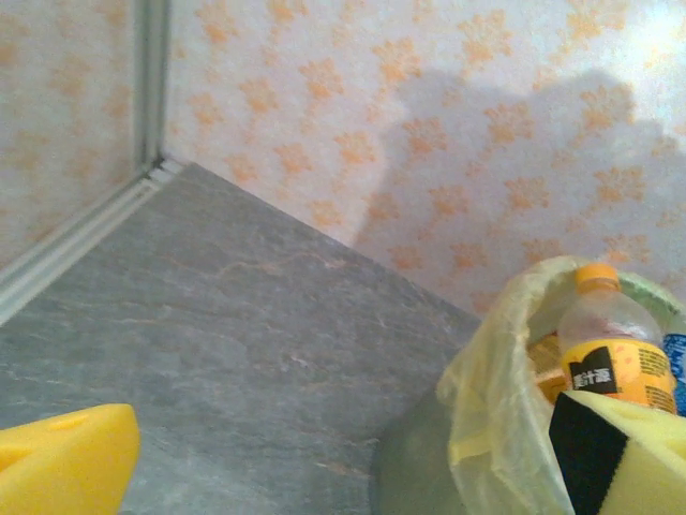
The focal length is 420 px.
Point (161,359) has a depth from the camera of 46.1cm.
Along the camera's viewing axis, point (178,59) is 55.4cm out.
Measured from the camera, point (281,449) is 44.9cm away.
Between point (206,274) and point (331,40), the greater distance from the camera belongs to point (206,274).
From where the picture was taken, point (309,426) is about 47.4cm away.
Measured from the camera, point (349,416) is 49.7cm away.
Going straight from point (281,449) to point (309,426) covers 4.0cm.
